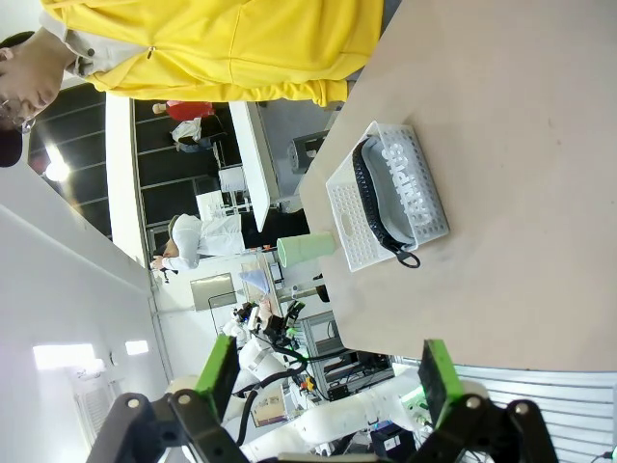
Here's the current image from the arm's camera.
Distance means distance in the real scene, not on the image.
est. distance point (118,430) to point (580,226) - 40.7 cm
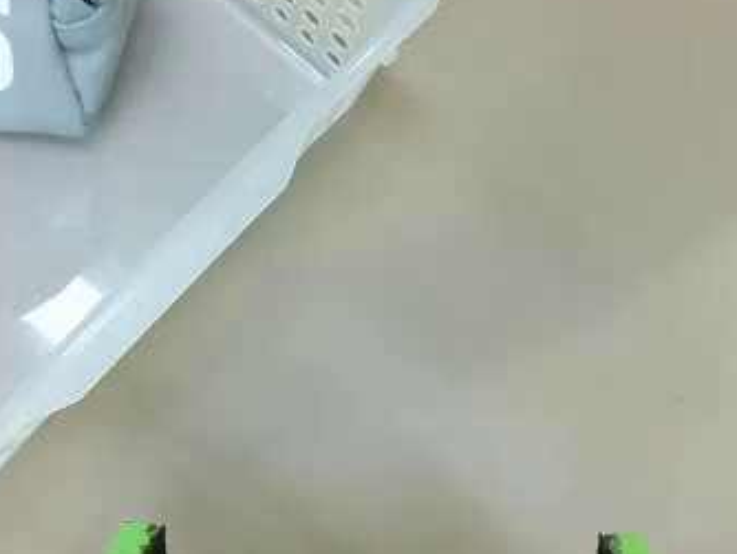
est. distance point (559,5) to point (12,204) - 20.8 cm
